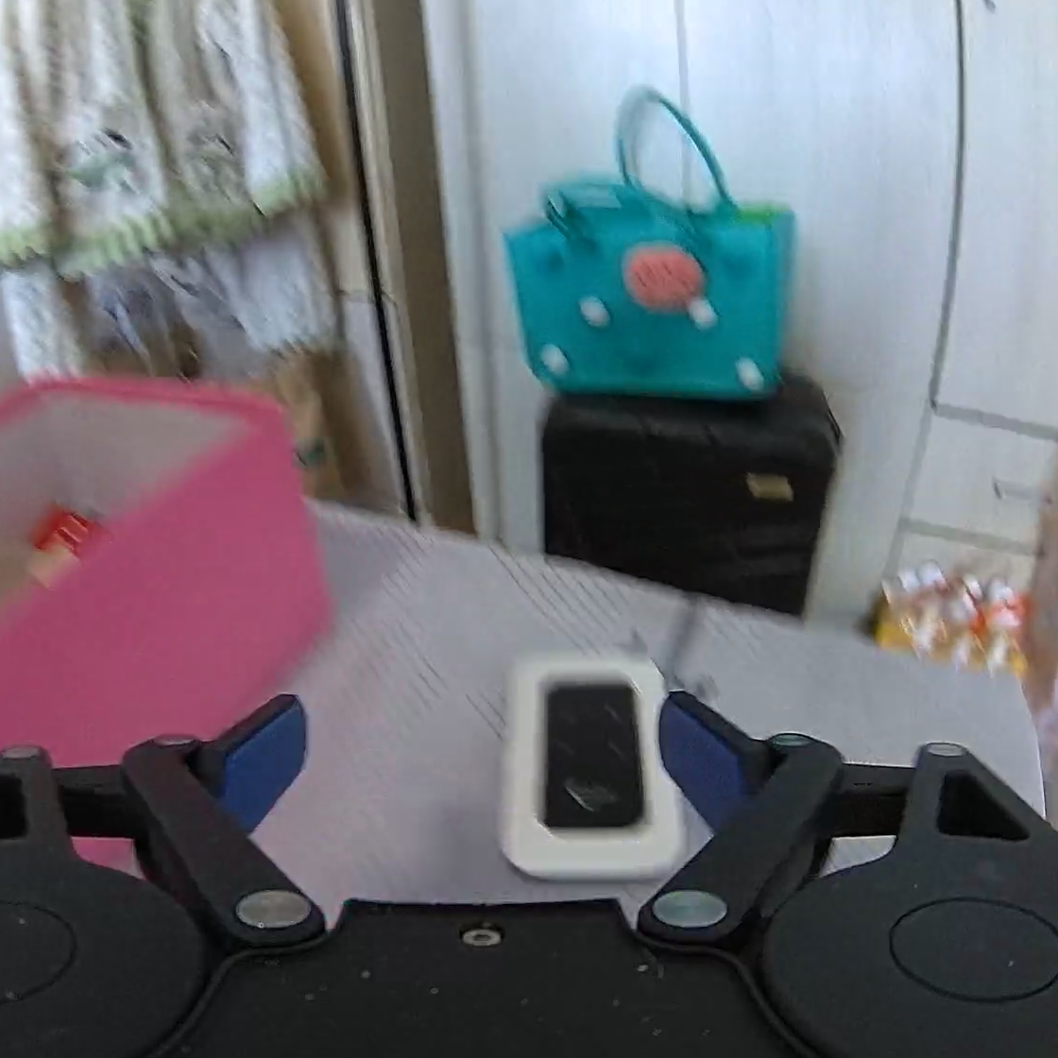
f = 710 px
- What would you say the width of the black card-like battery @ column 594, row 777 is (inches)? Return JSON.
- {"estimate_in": 1.3}
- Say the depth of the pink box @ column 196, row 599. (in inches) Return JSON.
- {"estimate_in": 9.1}
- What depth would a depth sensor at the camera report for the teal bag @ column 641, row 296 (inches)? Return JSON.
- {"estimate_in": 27.7}
